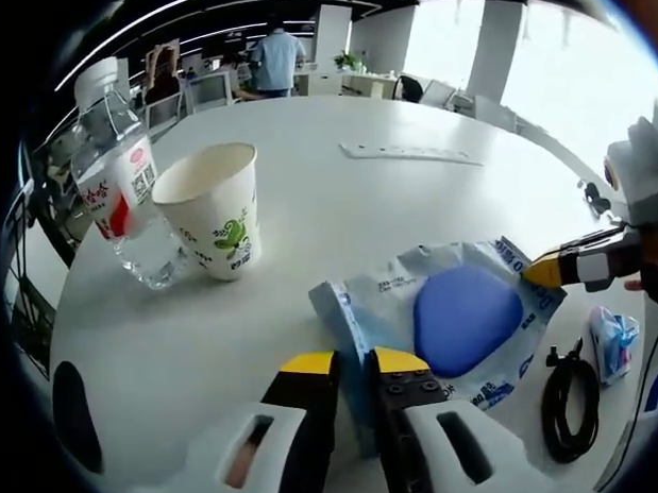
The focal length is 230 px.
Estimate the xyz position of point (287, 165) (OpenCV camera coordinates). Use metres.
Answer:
(-0.057, -0.109, 0.285)

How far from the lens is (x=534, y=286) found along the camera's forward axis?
142 mm

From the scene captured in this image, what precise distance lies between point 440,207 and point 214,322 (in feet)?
0.82

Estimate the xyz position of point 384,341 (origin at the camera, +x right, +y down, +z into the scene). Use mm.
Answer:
(33, 58, 126)

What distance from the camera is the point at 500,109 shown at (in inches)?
38.61

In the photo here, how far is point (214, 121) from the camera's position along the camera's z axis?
1.606ft

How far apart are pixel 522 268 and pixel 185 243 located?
0.921 feet

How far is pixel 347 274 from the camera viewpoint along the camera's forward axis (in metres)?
0.17

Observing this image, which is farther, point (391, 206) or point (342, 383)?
point (391, 206)

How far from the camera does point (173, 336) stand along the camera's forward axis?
12.3 cm

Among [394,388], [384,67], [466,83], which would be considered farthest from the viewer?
[384,67]

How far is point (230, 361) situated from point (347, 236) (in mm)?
136

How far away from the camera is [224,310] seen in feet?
0.46

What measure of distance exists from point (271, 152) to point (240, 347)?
284mm

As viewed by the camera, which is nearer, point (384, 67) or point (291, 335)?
point (291, 335)

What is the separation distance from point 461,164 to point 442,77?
352.8cm

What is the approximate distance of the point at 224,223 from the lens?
11.9 cm

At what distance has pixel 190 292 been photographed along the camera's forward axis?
149 mm

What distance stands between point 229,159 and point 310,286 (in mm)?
110

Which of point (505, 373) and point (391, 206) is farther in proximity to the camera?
point (391, 206)

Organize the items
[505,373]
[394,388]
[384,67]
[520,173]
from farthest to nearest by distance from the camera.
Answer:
[384,67], [520,173], [505,373], [394,388]

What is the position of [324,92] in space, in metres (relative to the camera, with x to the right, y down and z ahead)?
(-0.095, -2.006, 2.446)

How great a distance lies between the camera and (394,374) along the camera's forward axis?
7.8cm
